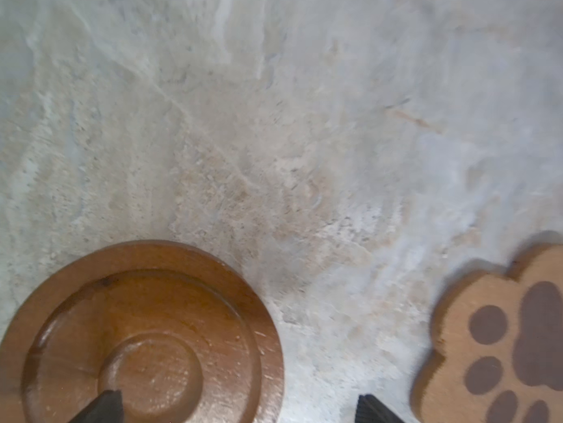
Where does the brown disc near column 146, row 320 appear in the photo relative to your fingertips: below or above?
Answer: above
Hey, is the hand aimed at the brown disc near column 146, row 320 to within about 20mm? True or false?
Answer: false
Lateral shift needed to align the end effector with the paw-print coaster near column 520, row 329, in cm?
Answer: right 14.5cm
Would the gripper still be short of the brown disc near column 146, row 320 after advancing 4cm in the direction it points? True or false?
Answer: false
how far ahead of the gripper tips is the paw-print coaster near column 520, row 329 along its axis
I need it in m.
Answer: 0.046m
